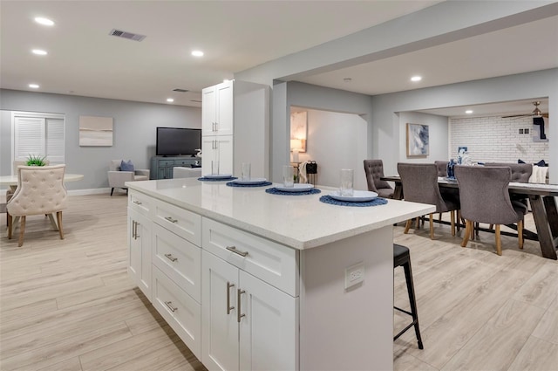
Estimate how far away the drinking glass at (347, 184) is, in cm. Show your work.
Edge pixels: (347, 168), (346, 196)
True size: about 13.6 cm
Size in the image = sqrt((347 - 346)^2 + (196 - 168)^2) = 28 px
Focal length: about 330 px
Distance = focal length * true size / size in the image = 330 * 13.6 / 28 = 160.3 cm
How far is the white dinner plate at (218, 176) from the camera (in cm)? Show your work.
Edge pixels: (202, 176), (234, 177)
True size: about 28.2 cm
Size in the image = sqrt((234 - 202)^2 + (177 - 176)^2) = 32 px
Distance = focal length * true size / size in the image = 330 * 28.2 / 32 = 290.8 cm
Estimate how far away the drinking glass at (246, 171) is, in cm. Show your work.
Edge pixels: (246, 162), (246, 181)
True size: about 13.9 cm
Size in the image = 181 - 162 = 19 px
Distance = focal length * true size / size in the image = 330 * 13.9 / 19 = 241.4 cm
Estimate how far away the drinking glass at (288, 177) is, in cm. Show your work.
Edge pixels: (288, 165), (288, 187)
True size: about 13.8 cm
Size in the image = 187 - 165 = 22 px
Distance = focal length * true size / size in the image = 330 * 13.8 / 22 = 207.0 cm
